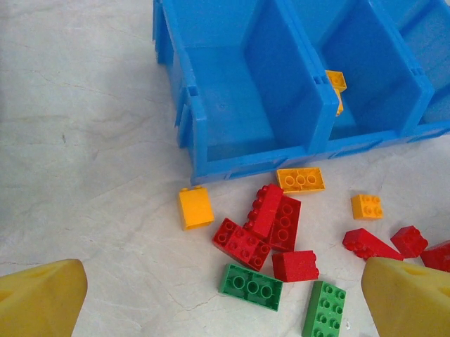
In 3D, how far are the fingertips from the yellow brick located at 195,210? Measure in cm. 20.9 centimeters
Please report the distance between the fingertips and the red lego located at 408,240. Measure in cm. 37.2 centimeters
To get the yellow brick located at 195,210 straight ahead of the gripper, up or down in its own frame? down
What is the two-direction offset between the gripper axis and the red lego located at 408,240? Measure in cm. right 24.9 centimeters, down 17.2 centimeters
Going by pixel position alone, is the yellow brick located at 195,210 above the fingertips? yes
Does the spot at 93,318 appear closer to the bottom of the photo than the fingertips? yes
